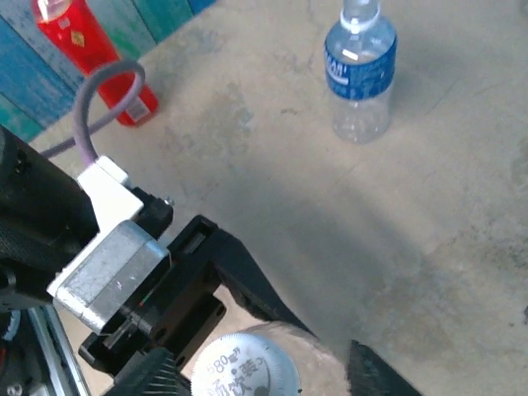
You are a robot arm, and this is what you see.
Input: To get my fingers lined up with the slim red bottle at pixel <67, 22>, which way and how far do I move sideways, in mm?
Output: left 196
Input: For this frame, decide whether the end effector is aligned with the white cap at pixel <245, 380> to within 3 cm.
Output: yes
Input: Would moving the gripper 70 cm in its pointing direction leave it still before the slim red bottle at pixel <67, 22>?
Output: no
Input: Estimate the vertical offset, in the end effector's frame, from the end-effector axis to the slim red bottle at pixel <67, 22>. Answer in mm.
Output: up 84
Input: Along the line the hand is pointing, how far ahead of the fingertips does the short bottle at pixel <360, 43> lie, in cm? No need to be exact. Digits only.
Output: 29
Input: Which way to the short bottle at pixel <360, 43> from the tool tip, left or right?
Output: right
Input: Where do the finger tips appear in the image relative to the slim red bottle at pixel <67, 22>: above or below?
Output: below
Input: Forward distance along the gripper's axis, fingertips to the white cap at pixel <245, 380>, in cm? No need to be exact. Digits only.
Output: 1
